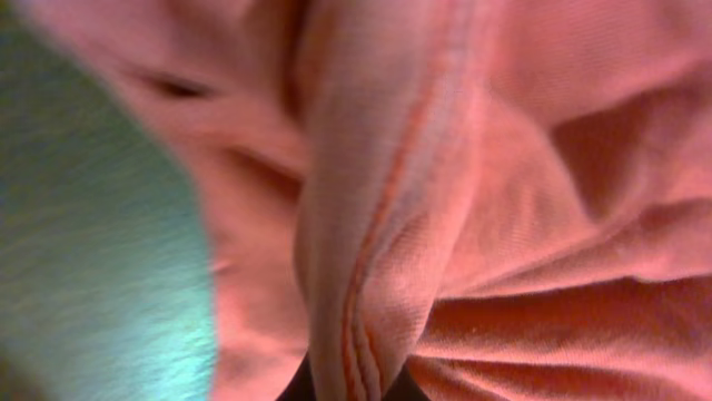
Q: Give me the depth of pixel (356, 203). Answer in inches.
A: approx. 3.8 in
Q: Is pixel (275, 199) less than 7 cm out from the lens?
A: no
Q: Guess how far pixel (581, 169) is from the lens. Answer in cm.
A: approx. 11.1 cm
